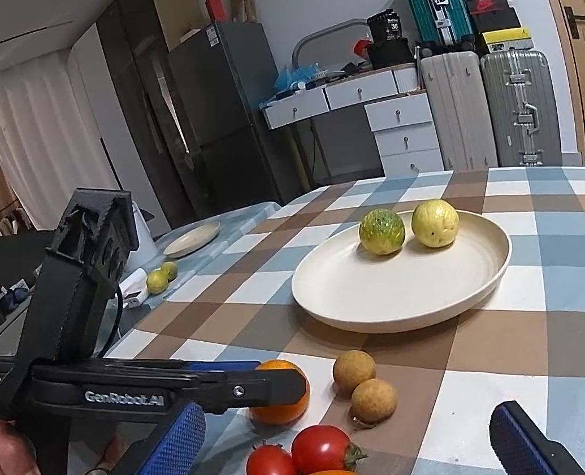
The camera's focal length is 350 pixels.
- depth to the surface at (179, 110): 2.65m
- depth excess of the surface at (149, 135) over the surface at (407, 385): 2.80m
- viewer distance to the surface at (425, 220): 0.32m
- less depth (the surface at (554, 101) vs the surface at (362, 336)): the surface at (362, 336)
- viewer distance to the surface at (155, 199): 3.39m
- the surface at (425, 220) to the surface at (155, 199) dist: 3.46m
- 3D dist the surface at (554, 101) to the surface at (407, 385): 1.93m
